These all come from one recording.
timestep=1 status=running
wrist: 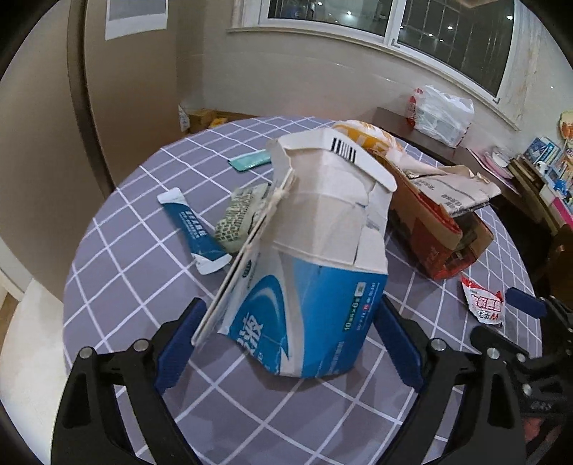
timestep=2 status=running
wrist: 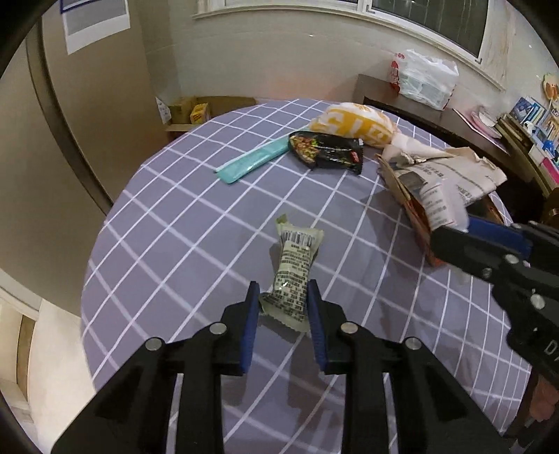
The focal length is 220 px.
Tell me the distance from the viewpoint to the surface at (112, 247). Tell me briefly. Roughly 0.148 m.
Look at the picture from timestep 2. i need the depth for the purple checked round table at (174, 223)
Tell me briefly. Approximately 0.165 m.
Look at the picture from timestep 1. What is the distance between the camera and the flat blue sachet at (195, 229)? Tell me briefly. 0.140 m from the camera.
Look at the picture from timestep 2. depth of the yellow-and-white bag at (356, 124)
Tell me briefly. The camera is 0.190 m from the yellow-and-white bag at (356, 124).
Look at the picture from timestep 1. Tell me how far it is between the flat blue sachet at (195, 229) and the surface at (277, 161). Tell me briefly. The distance is about 0.079 m.
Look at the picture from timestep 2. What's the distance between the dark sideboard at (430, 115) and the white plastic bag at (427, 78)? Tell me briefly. 0.171 m
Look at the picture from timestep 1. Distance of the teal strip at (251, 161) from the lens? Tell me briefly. I'd say 0.220 m.
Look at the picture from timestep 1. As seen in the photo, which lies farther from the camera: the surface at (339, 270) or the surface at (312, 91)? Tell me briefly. Looks like the surface at (312, 91).
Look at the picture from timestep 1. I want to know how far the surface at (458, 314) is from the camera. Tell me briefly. 0.133 m.
